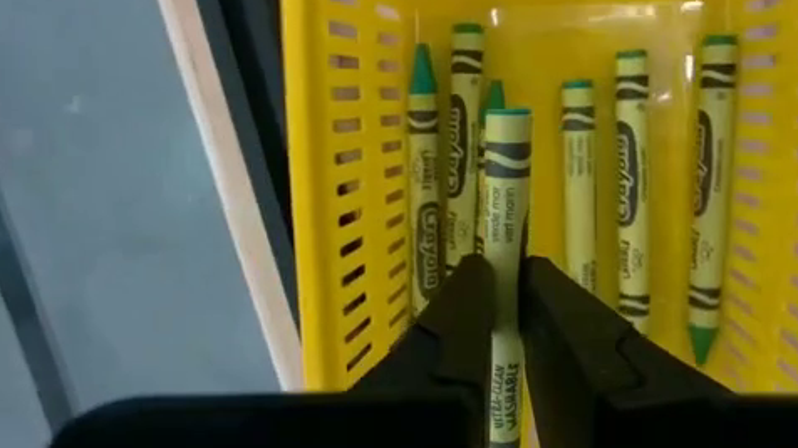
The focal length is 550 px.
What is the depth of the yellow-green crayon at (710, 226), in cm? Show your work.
True span ≈ 9.0 cm
Edges: (704, 361), (719, 36)
Span in the image = √((719 − 704)² + (361 − 36)²) = 325 px
Depth = focal length × true span ÷ span in the image = 550 × 9.0 ÷ 325 = 15.2 cm
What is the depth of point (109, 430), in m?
0.035
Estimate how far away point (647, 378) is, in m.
0.062
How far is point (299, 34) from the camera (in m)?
0.105
